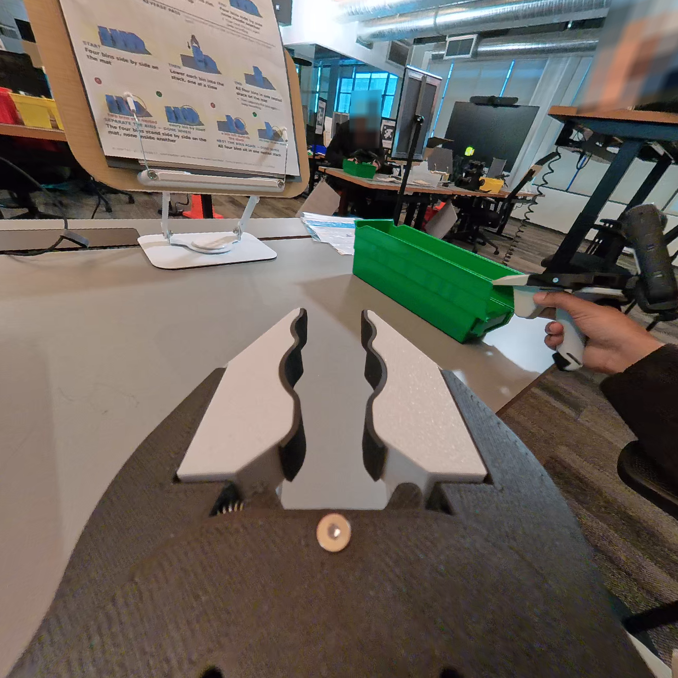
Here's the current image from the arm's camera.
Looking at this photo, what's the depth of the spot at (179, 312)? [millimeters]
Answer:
It's roughly 376 mm from the lens.
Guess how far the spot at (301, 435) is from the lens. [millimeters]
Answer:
The spot at (301, 435) sits about 78 mm away.
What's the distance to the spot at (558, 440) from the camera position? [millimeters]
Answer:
Depth: 1290 mm.
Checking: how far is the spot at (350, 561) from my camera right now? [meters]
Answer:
Looks like 0.047 m.
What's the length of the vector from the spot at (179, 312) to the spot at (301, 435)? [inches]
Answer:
Close to 14.3 in.
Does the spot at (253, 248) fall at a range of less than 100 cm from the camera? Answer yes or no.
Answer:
yes
